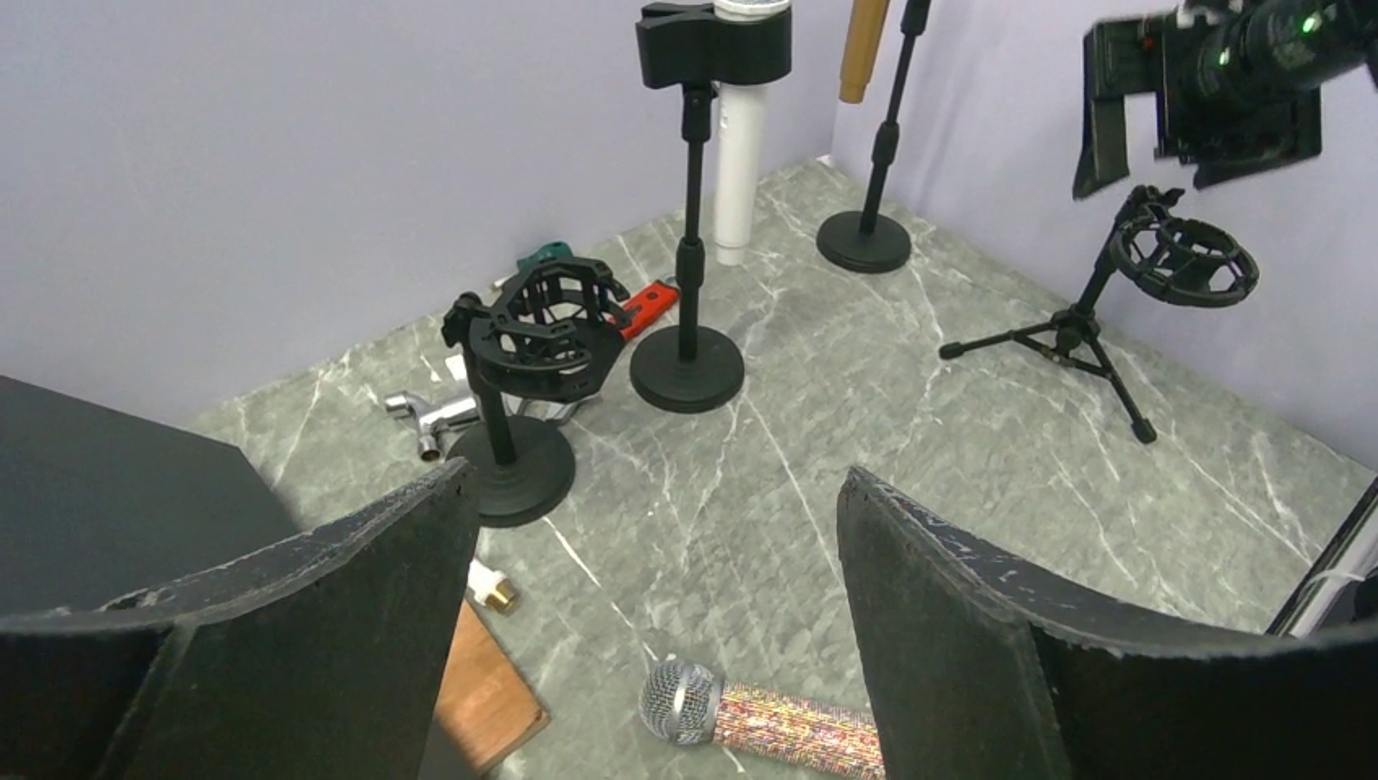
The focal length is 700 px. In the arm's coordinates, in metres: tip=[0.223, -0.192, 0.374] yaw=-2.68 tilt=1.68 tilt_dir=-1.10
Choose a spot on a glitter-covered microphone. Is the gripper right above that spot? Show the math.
Glitter-covered microphone: pixel (792, 730)
Going straight down, the gripper lands: below the picture
Error right in the picture: about 0.076 m
Error up in the picture: about 0.066 m
Picture right, in the arm's axes = (cos(yaw), sin(yaw)) = (cos(-2.68), sin(-2.68)) = (-0.895, -0.445)
Picture up, in the arm's axes = (-sin(yaw), cos(yaw)) = (0.445, -0.895)
Move = error right * picture right + error up * picture up = 0.076 * (-0.895, -0.445) + 0.066 * (0.445, -0.895) = (-0.039, -0.093) m
Goal = tip + move = (0.223, -0.192) + (-0.039, -0.093) = (0.184, -0.285) m
Distance to move = sqrt((-0.039)^2 + (-0.093)^2) = 0.101 m
Lined up (within 0.02 m)? 0.101 >= 0.02, so no
